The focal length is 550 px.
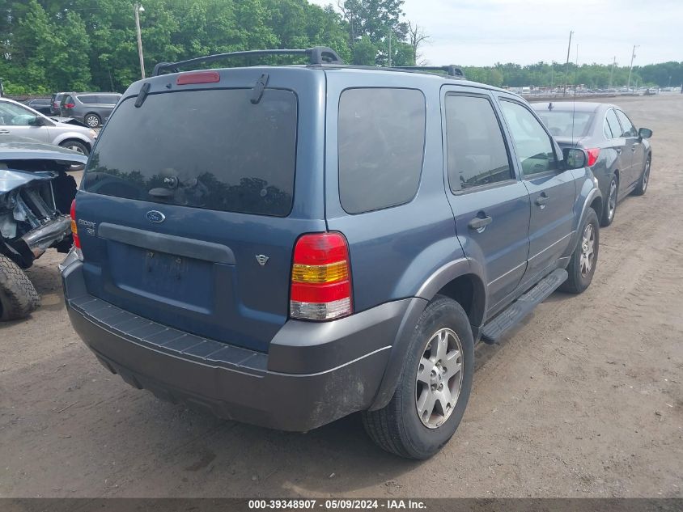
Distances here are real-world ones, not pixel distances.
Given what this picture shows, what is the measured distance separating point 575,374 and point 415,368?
70.3 inches

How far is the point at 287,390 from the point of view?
227 centimetres

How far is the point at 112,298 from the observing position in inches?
117

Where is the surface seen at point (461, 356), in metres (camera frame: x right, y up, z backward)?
(0.69, -0.58, -3.15)

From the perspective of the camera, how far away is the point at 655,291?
5.53m

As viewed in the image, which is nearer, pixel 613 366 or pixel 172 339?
pixel 172 339

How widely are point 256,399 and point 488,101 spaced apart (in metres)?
2.53

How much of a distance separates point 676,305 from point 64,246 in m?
5.97

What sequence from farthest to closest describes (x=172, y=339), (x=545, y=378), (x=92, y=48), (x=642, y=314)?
(x=92, y=48)
(x=642, y=314)
(x=545, y=378)
(x=172, y=339)

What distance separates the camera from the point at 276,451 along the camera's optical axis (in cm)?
307

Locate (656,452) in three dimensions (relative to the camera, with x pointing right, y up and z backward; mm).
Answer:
(1732, -1081, -3021)

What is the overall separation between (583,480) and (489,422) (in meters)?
0.63

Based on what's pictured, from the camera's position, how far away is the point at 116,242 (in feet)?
9.35

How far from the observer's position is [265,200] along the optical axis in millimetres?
2359

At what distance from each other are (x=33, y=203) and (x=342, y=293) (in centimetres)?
432

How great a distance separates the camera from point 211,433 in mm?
3240

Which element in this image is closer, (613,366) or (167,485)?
(167,485)

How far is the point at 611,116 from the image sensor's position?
26.8 feet

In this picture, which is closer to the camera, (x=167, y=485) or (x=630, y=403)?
(x=167, y=485)

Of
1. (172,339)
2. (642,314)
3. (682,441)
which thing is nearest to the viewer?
(172,339)

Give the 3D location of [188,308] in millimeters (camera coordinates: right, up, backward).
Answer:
(-717, -247, -2579)

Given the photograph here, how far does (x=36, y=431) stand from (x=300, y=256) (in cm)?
219

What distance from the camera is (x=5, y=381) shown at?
3.83 meters
